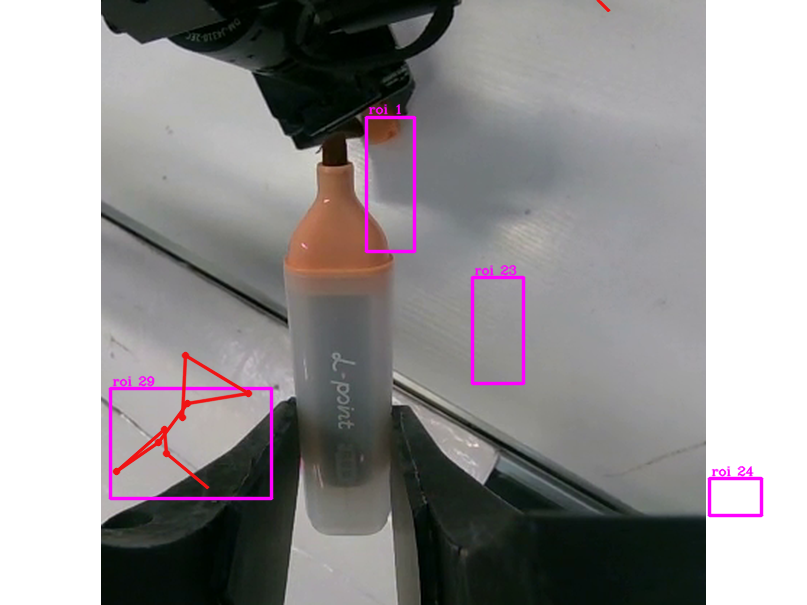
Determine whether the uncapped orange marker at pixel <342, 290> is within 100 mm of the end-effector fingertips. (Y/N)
Y.

